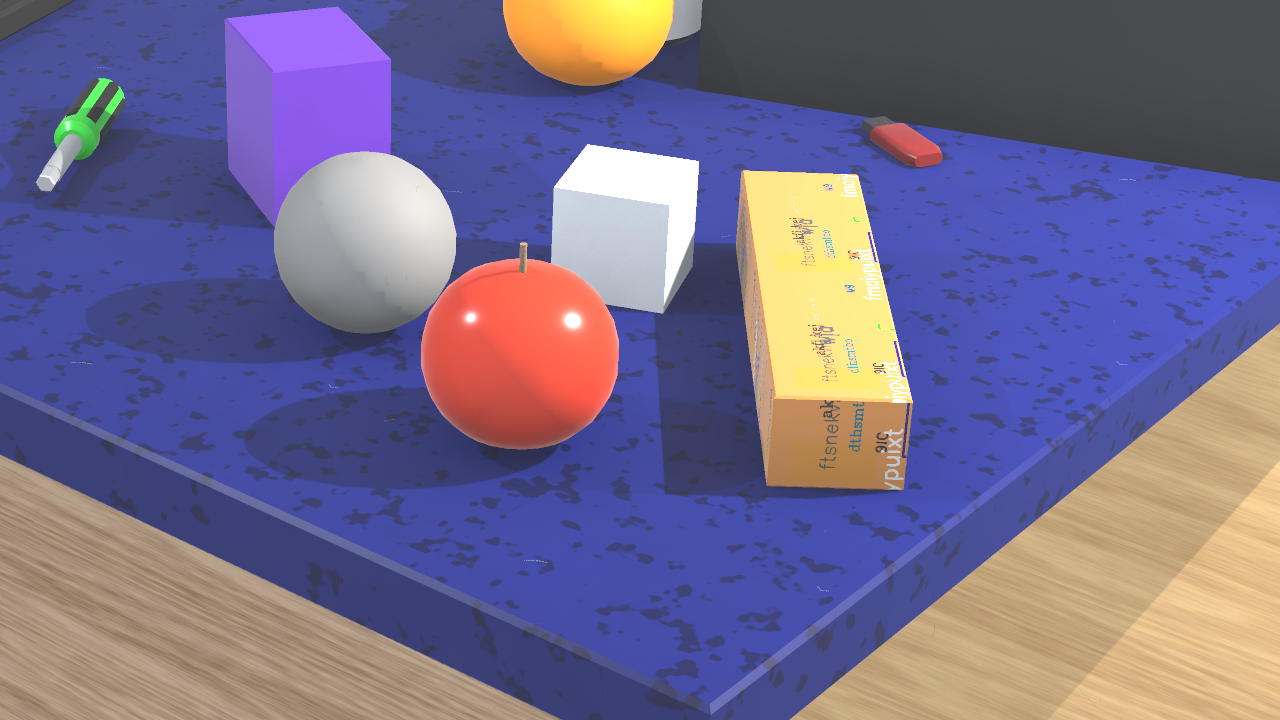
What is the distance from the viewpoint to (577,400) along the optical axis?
0.88m

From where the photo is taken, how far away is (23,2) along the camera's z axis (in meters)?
1.24

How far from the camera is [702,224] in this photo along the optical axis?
1079 millimetres

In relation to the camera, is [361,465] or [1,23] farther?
[1,23]

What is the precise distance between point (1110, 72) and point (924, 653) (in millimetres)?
1017

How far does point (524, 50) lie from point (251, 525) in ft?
1.26

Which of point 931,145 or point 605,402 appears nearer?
point 605,402

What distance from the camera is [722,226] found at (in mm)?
1078

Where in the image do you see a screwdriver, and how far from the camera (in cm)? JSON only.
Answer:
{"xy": [83, 128], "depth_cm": 109.7}

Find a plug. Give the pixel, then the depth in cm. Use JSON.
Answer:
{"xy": [902, 142], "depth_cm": 114.9}

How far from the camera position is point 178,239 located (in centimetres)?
104.2

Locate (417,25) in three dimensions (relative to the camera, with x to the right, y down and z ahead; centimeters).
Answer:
(-10.7, -16.1, 127.1)

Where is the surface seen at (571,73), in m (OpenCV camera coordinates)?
(-0.031, -0.129, 1.186)

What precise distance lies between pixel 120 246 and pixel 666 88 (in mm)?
292

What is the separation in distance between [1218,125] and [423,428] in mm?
420

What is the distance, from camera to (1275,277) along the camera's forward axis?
1.06 meters

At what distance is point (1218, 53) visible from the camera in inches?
44.56

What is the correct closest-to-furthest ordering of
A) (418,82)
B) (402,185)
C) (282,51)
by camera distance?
(402,185), (282,51), (418,82)

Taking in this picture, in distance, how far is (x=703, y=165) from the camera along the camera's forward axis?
44.64 inches
